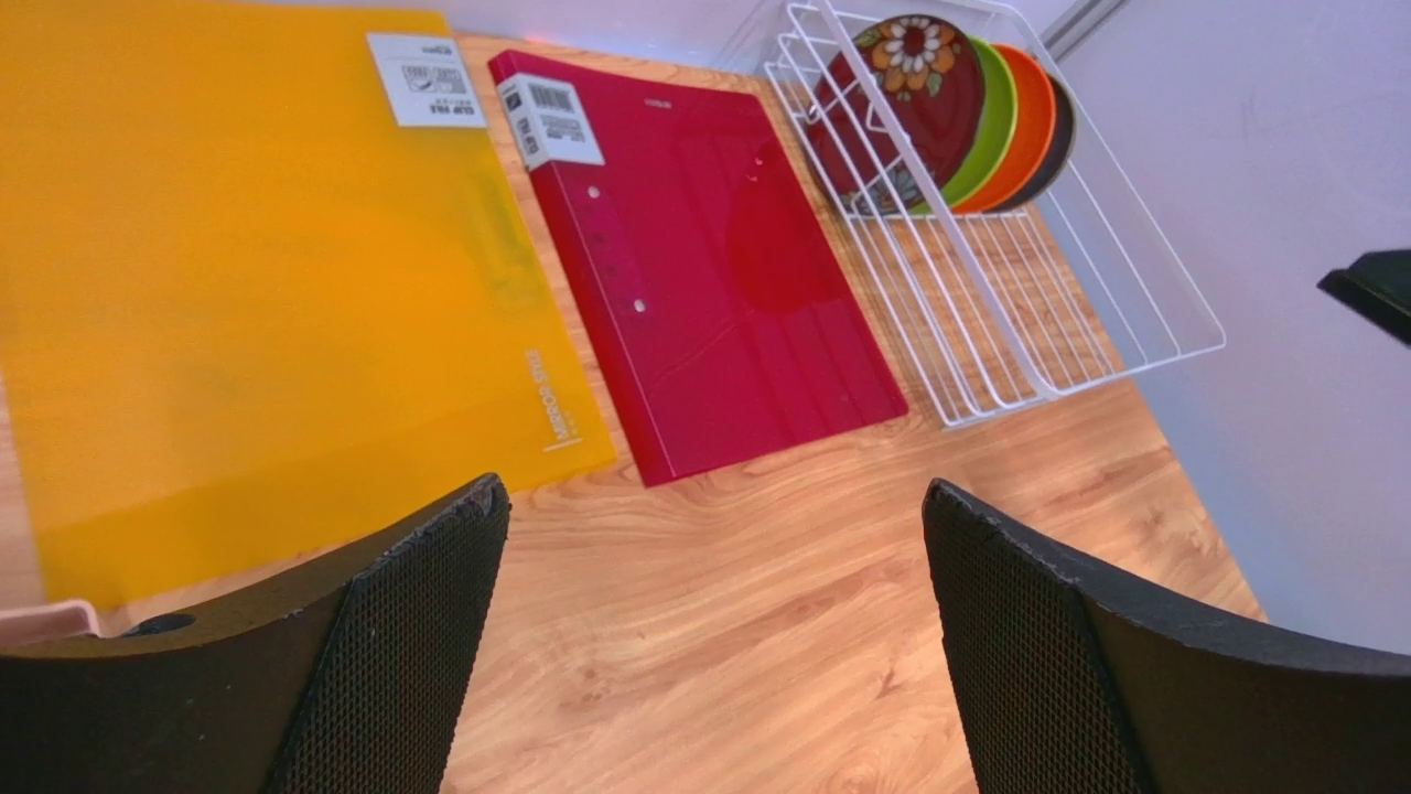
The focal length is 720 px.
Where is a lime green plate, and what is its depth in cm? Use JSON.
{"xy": [982, 161], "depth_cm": 58.1}
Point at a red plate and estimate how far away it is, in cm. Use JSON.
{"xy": [918, 53], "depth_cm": 57.3}
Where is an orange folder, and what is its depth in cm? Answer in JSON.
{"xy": [287, 351], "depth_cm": 33.7}
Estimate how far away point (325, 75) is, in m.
0.40
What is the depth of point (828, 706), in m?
0.41
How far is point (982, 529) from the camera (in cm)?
11.4
